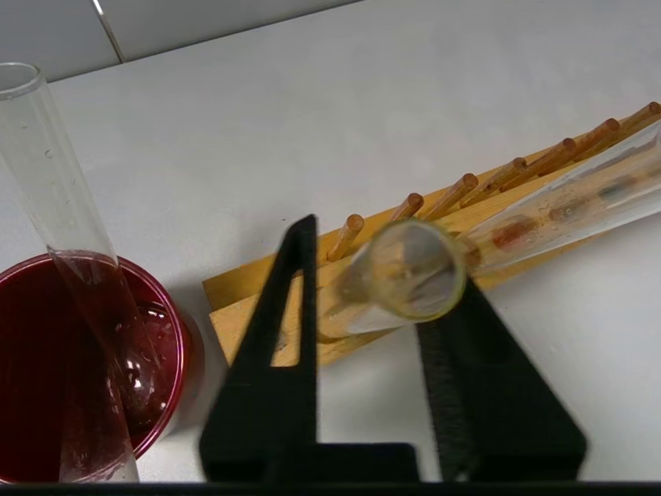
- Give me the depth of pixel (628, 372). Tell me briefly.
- The depth of pixel (628, 372) is 10.7 inches.
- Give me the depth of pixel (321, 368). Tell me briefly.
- The depth of pixel (321, 368) is 9.8 inches.
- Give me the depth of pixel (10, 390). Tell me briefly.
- The depth of pixel (10, 390) is 6.7 inches.
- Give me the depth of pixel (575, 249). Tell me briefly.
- The depth of pixel (575, 249) is 11.3 inches.
